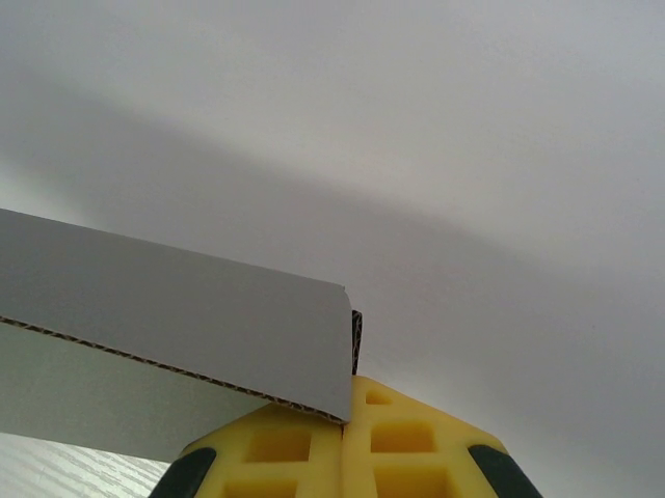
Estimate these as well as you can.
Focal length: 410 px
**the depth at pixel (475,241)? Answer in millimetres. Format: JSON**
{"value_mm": 205}

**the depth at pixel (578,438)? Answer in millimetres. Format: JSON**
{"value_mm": 185}

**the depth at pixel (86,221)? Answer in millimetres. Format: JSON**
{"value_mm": 201}

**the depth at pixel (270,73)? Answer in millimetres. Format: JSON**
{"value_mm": 223}

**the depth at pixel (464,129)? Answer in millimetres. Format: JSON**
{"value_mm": 219}

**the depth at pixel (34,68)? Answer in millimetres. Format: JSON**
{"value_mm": 220}

